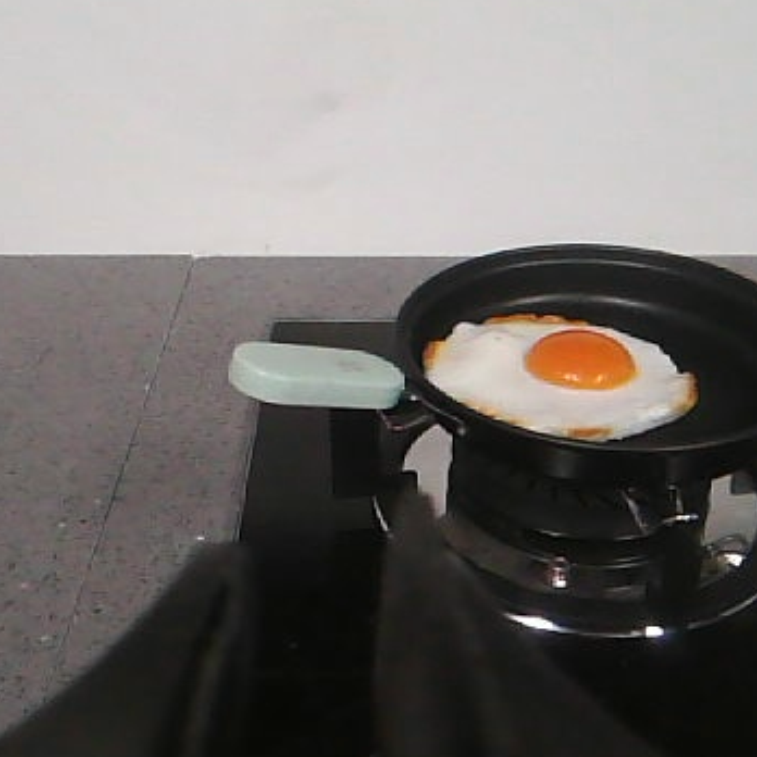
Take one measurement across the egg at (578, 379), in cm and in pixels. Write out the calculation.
Actual size ≈ 10.9 cm
Edge pixels: (425, 352), (694, 400)
Size in the image = √((694 - 425)² + (400 - 352)²) = 273 px
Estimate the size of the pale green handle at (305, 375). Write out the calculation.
Actual size ≈ 6.2 cm
Edge pixels: (229, 368), (402, 385)
Size in the image = √((402 - 229)² + (385 - 368)²) = 174 px
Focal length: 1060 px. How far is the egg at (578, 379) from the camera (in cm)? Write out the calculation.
Distance from the camera = focal length · actual size / size in the image = 1060 · 10.9 / 273 = 42.3 cm
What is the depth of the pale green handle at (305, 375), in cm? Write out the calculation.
Distance from the camera = focal length · actual size / size in the image = 1060 · 6.2 / 174 = 37.8 cm
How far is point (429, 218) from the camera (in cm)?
69.8
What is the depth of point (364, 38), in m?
0.64
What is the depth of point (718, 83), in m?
0.65
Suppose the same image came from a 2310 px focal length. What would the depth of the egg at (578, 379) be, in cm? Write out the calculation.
Distance from the camera = focal length · actual size / size in the image = 2310 · 10.9 / 273 = 92.2 cm
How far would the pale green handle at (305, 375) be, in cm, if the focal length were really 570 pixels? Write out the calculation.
Distance from the camera = focal length · actual size / size in the image = 570 · 6.2 / 174 = 20.3 cm
